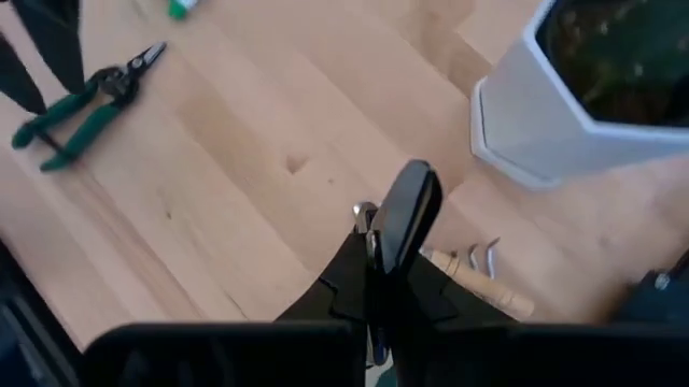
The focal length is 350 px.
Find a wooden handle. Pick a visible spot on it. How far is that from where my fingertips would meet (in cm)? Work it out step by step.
Where the fingertips would meet: at (376, 250), depth: about 10.9 cm
Wooden handle: at (515, 304), depth: about 28.9 cm
Forward = object depth - fingertip depth = 28.9 - 10.9 = 18.0 cm
Right of the fingertips: about 13.3 cm
Down from the fingertips: about 7.6 cm
Straight-line distance = sqrt(forward^2 + right^2 + down^2) = sqrt(18.0^2 + 13.3^2 + 7.6^2) = 23.6 cm
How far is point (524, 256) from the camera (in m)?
0.324
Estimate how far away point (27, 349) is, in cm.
29.3
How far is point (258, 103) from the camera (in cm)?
35.3
